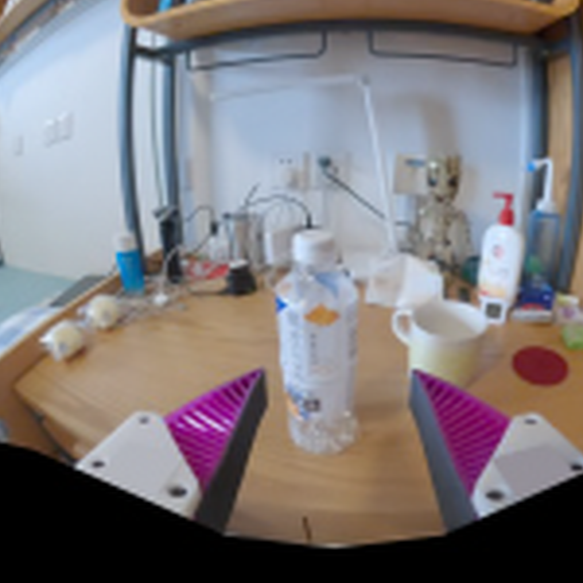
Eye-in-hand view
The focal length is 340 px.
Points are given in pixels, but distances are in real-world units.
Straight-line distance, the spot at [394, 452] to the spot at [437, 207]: 42 cm.
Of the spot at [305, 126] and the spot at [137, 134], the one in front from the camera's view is the spot at [305, 126].
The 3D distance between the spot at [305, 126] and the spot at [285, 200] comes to 17 cm.
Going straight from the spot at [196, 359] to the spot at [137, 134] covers 65 cm.
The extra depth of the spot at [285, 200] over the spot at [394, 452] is 45 cm.
